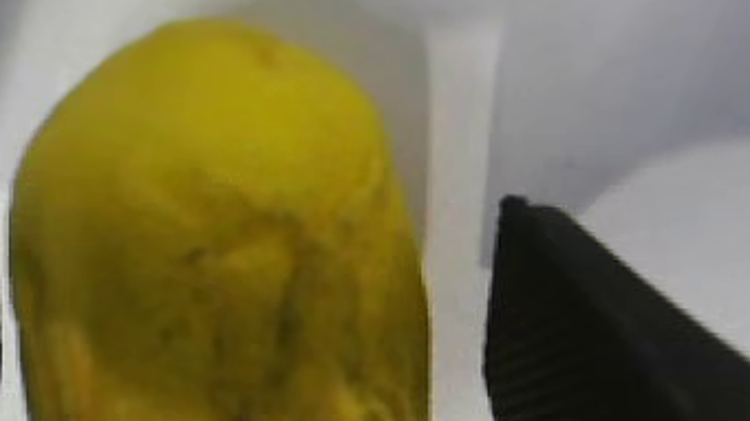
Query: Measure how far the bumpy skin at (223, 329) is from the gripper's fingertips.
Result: 15 millimeters
